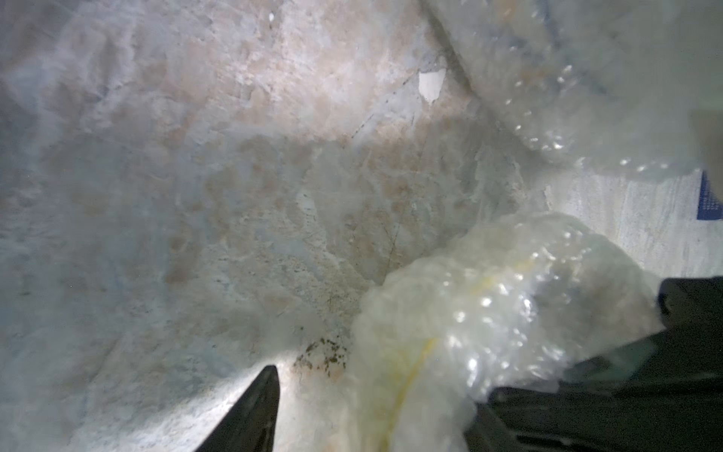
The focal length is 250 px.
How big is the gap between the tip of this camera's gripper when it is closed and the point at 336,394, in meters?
0.040

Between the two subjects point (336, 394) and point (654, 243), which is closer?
point (336, 394)

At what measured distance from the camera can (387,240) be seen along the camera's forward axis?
0.424 feet

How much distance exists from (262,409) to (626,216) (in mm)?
326

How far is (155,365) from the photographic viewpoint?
0.093 m

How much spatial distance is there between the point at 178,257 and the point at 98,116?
0.049 meters

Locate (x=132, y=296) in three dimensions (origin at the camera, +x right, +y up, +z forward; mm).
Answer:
(-80, -22, 89)

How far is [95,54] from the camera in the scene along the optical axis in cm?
8.0

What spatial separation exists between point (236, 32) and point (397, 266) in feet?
0.381

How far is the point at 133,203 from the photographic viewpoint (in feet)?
0.286

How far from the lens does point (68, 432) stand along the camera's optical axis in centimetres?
8.5

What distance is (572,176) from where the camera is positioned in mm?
193

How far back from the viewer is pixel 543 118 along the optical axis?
9.4cm

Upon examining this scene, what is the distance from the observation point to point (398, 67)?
0.406 ft

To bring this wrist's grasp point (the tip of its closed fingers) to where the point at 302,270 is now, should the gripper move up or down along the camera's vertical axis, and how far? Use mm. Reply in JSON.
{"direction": "up", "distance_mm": 33}

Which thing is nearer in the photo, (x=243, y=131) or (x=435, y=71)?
(x=243, y=131)

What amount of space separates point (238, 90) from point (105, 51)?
3.9cm

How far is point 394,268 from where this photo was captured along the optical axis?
0.132 m

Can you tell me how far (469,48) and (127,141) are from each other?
132mm

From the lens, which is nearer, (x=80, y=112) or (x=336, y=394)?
(x=80, y=112)

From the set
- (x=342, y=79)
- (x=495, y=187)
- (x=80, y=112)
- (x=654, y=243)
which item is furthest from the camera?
(x=654, y=243)

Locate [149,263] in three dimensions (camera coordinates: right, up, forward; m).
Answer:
(-0.074, -0.012, 0.090)

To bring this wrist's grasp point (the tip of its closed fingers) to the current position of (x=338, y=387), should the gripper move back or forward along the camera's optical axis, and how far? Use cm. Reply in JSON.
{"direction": "forward", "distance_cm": 2.9}

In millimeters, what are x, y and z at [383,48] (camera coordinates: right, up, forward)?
(12, 80, 120)

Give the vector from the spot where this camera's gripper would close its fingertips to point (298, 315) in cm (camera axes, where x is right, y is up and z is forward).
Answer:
(-2.7, 1.4, 1.8)

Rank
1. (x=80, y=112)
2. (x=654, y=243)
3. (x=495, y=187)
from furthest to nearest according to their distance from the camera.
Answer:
1. (x=654, y=243)
2. (x=495, y=187)
3. (x=80, y=112)

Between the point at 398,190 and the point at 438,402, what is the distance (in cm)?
8.6
